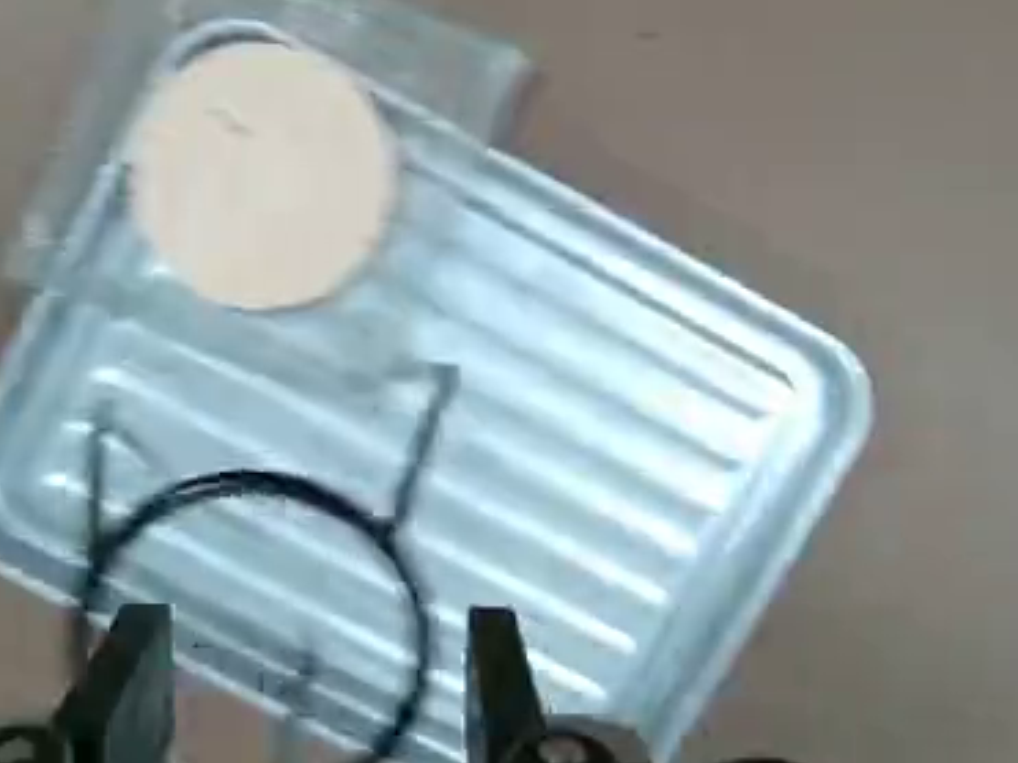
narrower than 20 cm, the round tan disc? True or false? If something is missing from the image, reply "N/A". True
